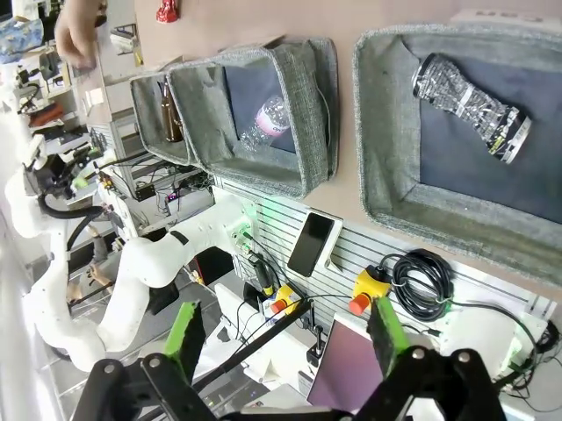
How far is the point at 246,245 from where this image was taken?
3.344 feet

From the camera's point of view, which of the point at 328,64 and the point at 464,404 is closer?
the point at 464,404

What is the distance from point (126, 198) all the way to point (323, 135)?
2039 millimetres

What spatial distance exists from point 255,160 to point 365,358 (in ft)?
1.83

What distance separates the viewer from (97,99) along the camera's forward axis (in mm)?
1724

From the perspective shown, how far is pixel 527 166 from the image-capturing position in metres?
0.27

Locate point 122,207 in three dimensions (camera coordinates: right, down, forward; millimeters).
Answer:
(-1138, -64, 2081)

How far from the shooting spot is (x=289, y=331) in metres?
0.96

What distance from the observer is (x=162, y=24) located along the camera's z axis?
0.68m

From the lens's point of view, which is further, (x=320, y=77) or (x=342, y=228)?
(x=342, y=228)

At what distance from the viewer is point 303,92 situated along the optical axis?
375 millimetres

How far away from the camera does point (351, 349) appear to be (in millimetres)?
772

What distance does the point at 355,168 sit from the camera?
1.512 feet

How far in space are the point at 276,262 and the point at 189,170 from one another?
5.687 ft

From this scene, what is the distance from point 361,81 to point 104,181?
2.53 meters

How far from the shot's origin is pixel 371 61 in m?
0.31

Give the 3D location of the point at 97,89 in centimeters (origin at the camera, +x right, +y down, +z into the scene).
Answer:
(-117.0, -80.7, 167.5)

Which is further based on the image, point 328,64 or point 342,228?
point 342,228

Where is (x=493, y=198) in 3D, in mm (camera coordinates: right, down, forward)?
(249, -21, 313)

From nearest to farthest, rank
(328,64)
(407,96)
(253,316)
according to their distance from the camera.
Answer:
(407,96)
(328,64)
(253,316)

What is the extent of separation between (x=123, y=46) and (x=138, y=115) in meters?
2.31

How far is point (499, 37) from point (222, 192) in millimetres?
977

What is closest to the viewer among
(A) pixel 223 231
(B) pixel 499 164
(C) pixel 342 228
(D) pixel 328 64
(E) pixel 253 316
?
(B) pixel 499 164
